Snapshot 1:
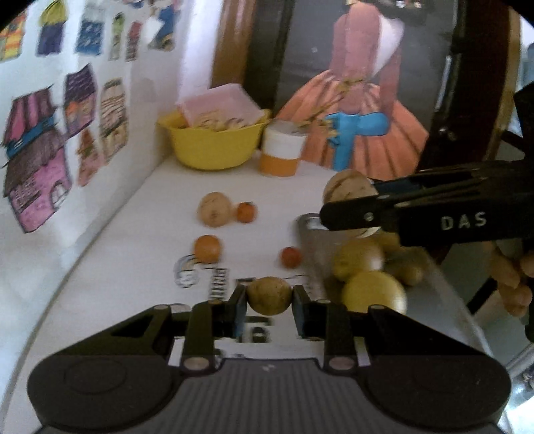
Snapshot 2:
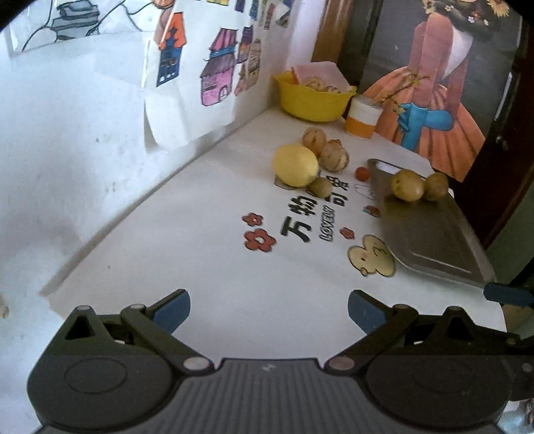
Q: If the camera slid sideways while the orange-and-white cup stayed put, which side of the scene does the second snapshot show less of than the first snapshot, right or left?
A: Right
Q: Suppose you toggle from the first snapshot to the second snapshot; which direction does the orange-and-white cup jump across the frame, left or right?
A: Right
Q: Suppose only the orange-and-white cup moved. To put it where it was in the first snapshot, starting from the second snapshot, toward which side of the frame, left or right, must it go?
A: Left
